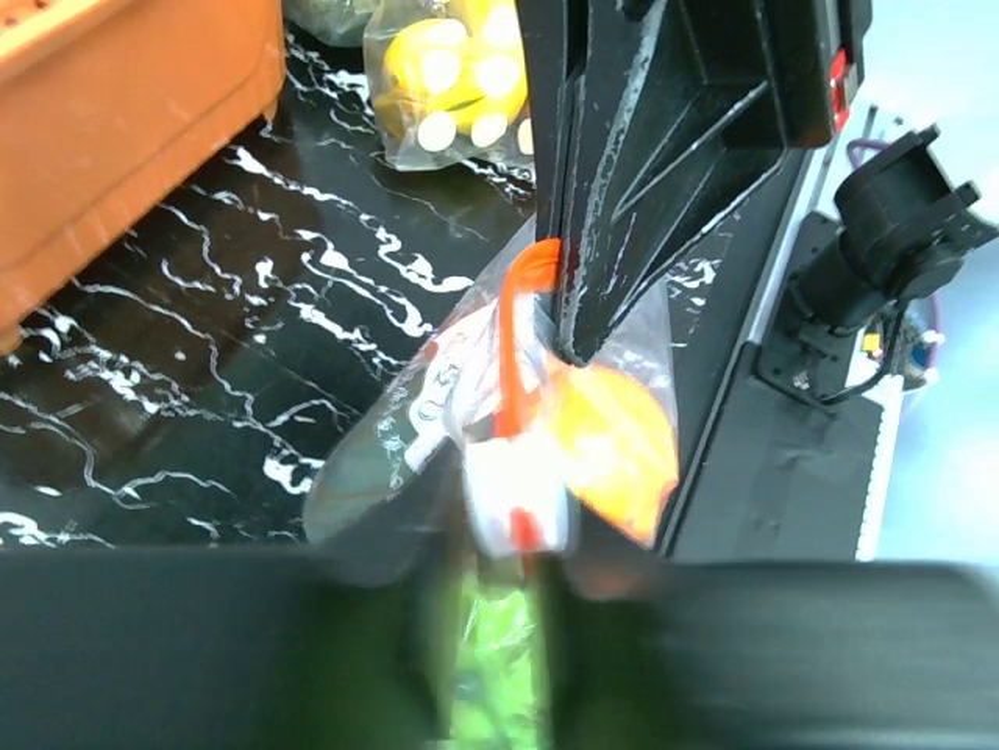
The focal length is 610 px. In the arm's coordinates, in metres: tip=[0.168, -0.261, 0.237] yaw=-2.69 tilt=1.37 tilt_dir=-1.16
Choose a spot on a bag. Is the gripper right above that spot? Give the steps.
Bag: pixel (445, 71)
Going straight down, the gripper lands at: (420, 604)
Error right in the picture ≈ -0.014 m, after correcting for the viewing angle (in raw pixels, the point is right of the landing spot)
Error up in the picture ≈ 0.336 m
Picture right, in the arm's axes = (cos(yaw), sin(yaw)) = (cos(-2.69), sin(-2.69)) = (-0.900, -0.436)
Picture up, in the arm's axes = (-sin(yaw), cos(yaw)) = (0.436, -0.900)
Move = error right × picture right + error up × picture up = -0.014 × (-0.900, -0.436) + 0.336 × (0.436, -0.900) = (0.159, -0.296) m
Goal = tip + move = (0.168, -0.261) + (0.159, -0.296) = (0.327, -0.557) m
Length of the move = √(0.159² + (-0.296)²) = 0.336 m
Lined up (within 0.02 m)? 0.336 ≥ 0.02, so no
